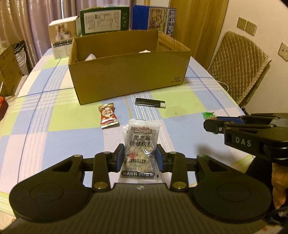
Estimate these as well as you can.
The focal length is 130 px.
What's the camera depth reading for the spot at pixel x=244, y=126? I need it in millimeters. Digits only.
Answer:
115
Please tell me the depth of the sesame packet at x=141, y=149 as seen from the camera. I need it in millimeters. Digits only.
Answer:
142
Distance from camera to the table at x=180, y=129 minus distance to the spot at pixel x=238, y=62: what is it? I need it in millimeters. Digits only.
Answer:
-370
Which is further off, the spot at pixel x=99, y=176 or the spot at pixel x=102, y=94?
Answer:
spot at pixel x=102, y=94
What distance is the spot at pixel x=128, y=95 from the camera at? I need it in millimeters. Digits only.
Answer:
387
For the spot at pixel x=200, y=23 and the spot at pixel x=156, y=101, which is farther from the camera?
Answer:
spot at pixel x=200, y=23
